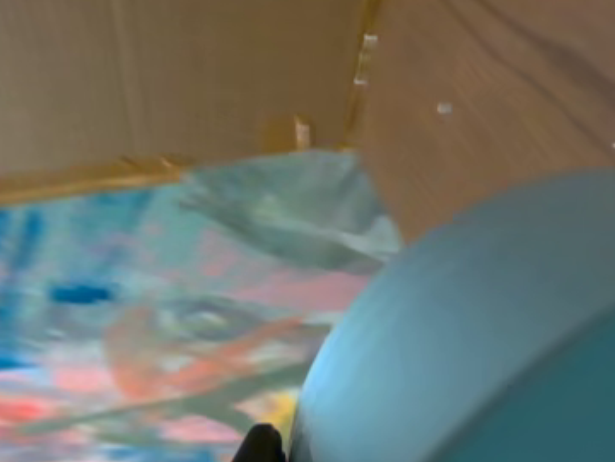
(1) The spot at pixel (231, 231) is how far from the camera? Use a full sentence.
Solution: The camera sees the spot at pixel (231, 231) at a depth of 55.5 centimeters.
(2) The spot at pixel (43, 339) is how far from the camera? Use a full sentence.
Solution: The camera sees the spot at pixel (43, 339) at a depth of 59.2 centimeters.
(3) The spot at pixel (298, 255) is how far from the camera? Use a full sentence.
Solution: The camera sees the spot at pixel (298, 255) at a depth of 61.9 centimeters.
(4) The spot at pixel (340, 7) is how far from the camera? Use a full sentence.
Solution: The camera sees the spot at pixel (340, 7) at a depth of 39.7 centimeters.
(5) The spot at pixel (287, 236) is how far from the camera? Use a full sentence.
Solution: The camera sees the spot at pixel (287, 236) at a depth of 58.7 centimeters.
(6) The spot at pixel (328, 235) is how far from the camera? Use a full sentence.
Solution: The camera sees the spot at pixel (328, 235) at a depth of 60.6 centimeters.
